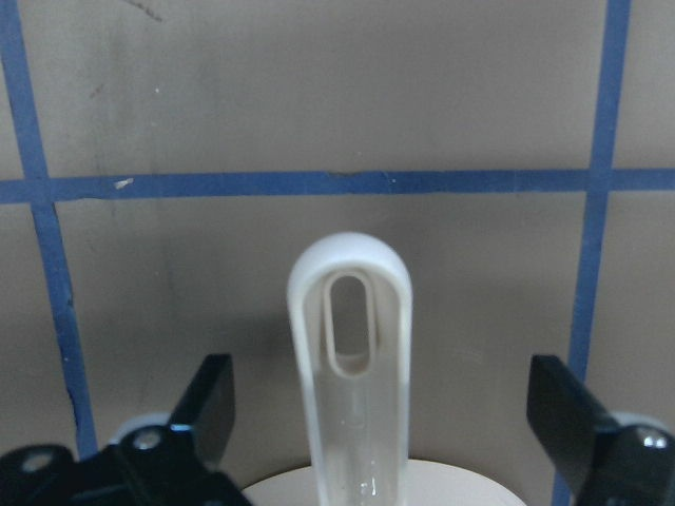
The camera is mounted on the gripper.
**Question:** i need the depth for the spot at column 402, row 314
**Answer:** Approximately 0.213 m

**Question:** The spot at column 623, row 46 from the spot at column 29, row 257, distance?
**Answer:** Approximately 0.257 m

**Question:** Depth to the spot at column 29, row 257, please.
**Answer:** Approximately 0.204 m

**Question:** Say whether the spot at column 496, row 331 sits closer to the lens than the spot at column 214, row 377 does.
**Answer:** No

